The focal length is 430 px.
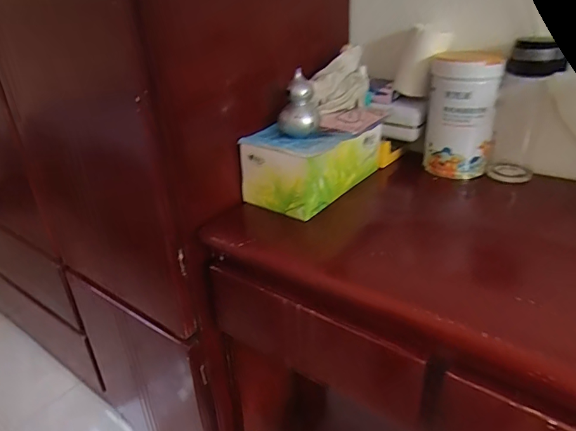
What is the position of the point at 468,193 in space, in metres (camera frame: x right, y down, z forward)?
(0.329, -0.040, 0.786)

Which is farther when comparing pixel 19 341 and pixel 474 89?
pixel 19 341

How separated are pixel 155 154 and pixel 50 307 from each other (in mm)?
497

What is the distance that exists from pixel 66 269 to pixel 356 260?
0.652 metres

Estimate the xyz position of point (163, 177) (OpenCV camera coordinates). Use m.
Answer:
(-0.362, -0.111, 1.250)

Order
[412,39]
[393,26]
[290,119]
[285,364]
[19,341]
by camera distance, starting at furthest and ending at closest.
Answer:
1. [19,341]
2. [393,26]
3. [285,364]
4. [412,39]
5. [290,119]

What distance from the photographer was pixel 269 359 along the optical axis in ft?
2.708

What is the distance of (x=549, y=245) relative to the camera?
764 millimetres

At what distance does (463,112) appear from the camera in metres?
0.707

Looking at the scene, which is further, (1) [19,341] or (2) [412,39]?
(1) [19,341]

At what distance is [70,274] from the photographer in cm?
93.5

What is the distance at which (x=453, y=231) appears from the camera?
80.6cm

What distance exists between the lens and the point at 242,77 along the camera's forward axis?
0.791 m

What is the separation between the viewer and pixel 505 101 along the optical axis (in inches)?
27.58

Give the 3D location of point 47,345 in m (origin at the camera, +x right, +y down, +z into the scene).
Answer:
(-0.883, 0.477, 1.583)

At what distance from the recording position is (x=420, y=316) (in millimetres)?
440

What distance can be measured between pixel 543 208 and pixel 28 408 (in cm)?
156.9

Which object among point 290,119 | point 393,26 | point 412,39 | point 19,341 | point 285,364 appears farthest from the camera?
point 19,341

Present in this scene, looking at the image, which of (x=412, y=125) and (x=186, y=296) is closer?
(x=186, y=296)

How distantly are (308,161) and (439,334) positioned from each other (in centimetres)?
27.4

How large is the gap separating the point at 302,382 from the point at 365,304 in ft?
1.607

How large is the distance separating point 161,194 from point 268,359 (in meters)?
0.730

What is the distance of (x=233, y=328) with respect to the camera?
741mm
